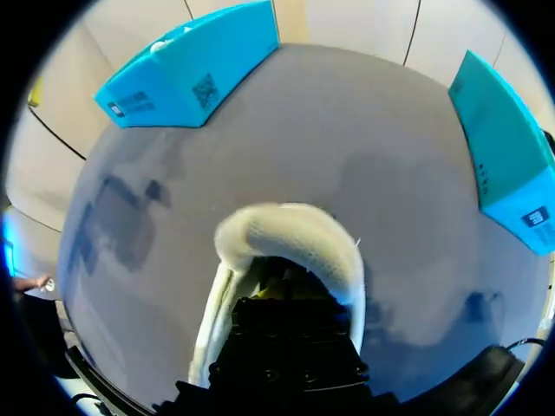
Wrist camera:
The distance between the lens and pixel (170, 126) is 23.4 centimeters.
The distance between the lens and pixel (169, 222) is 18.0 centimeters.
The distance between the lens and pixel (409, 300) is 13.0 centimeters.
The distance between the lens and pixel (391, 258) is 14.5 centimeters.
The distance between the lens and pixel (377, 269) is 14.4 centimeters.
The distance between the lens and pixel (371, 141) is 18.6 centimeters.
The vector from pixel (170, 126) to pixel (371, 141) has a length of 30.7 centimeters.
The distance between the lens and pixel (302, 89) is 22.6 centimeters.
